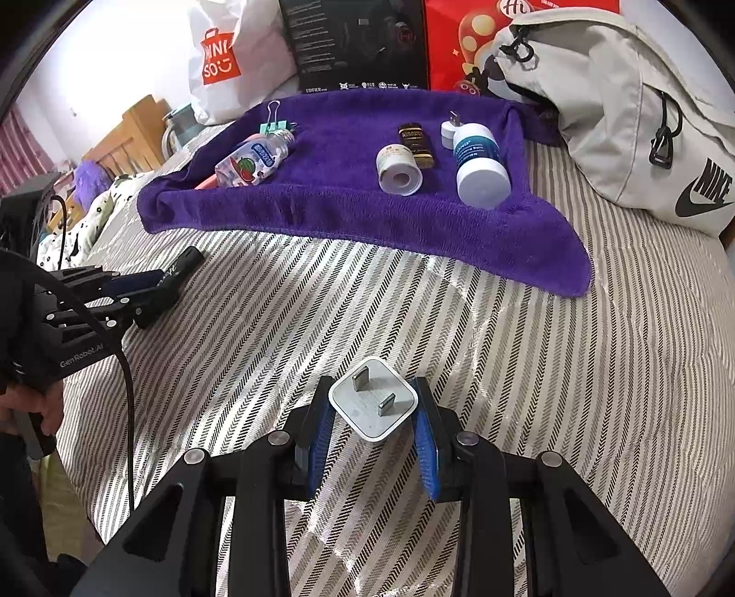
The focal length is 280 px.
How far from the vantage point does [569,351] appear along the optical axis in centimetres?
12.5

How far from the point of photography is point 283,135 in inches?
8.77

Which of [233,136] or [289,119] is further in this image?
[289,119]

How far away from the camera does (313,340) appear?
148 millimetres

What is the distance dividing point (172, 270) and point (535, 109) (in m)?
0.369

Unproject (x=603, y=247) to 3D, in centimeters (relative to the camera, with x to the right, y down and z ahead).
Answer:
(17.1, -4.8, 15.4)

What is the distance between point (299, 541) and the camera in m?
0.096

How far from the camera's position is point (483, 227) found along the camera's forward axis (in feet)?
0.424

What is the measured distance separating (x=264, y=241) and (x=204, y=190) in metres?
0.075

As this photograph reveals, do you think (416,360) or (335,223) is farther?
(335,223)

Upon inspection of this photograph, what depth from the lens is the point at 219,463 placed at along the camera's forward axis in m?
0.066

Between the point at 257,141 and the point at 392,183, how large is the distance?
0.140m

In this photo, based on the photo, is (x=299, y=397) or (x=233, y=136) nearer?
(x=299, y=397)

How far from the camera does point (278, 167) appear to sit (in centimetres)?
23.7

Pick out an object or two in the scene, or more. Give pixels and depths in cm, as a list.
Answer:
- white plug (373, 401): 9.6 cm

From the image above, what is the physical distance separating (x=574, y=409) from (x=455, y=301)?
0.088 metres

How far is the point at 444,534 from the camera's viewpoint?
92 millimetres

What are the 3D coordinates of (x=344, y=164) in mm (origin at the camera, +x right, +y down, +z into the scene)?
(-26, -129, 222)
